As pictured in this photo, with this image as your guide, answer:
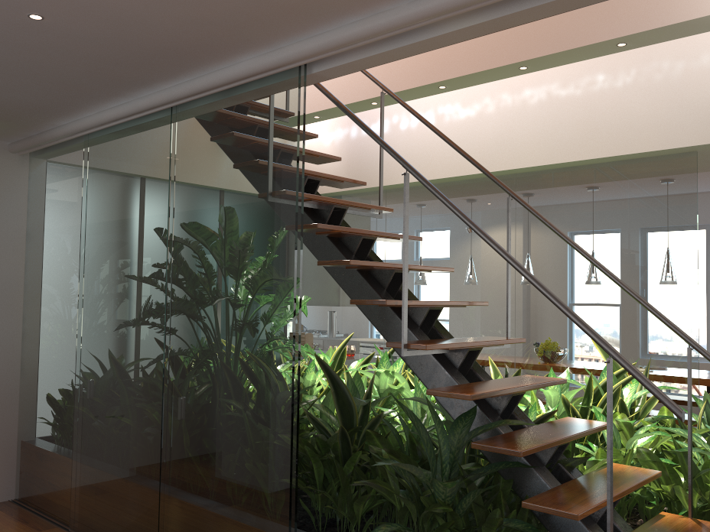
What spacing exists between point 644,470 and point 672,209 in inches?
77.5

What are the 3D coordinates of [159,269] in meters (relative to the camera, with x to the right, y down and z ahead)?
(-0.97, 0.02, 3.36)

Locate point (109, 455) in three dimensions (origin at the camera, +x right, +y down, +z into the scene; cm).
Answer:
(-130, 100, 360)

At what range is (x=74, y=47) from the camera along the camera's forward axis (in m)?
2.73

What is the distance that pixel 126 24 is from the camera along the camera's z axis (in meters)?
2.49

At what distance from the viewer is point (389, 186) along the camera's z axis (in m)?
5.47

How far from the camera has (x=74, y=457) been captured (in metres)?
3.86

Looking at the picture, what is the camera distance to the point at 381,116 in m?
3.78

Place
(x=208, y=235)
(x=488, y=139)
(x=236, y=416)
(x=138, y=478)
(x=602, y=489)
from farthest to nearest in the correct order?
(x=488, y=139)
(x=138, y=478)
(x=208, y=235)
(x=236, y=416)
(x=602, y=489)

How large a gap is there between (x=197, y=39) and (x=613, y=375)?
2650 millimetres

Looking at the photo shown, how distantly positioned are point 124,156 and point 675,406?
2924 mm

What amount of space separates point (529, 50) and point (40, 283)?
10.9ft

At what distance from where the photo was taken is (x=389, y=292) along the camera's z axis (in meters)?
3.24

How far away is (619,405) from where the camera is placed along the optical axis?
354 cm

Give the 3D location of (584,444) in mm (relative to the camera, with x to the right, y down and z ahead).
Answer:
(1166, 909, 3449)

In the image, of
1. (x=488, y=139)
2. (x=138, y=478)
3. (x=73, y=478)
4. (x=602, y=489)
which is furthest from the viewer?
(x=488, y=139)

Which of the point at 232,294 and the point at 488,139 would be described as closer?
the point at 232,294

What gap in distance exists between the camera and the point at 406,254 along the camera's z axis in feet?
8.60

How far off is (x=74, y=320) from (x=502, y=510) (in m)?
2.75

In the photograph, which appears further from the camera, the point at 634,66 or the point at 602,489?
the point at 634,66

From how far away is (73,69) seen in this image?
9.85 feet

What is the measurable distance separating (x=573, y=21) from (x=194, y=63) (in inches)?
80.0
